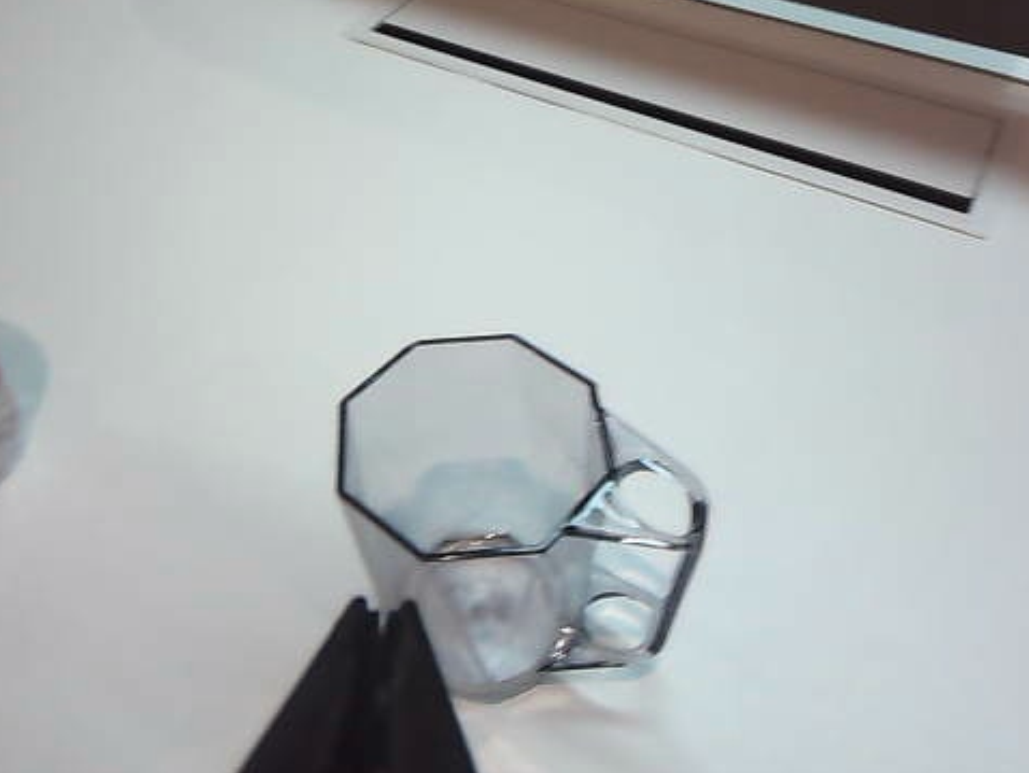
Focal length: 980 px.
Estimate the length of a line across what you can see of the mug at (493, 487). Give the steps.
Physical size ≈ 12.9 cm
Endpoints: (388, 363), (638, 659)
Apparent size = sqrt((638 - 388)^2 + (659 - 363)^2) = 387 px
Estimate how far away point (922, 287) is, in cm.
46.4
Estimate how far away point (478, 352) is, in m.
0.303
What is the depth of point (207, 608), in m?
0.351
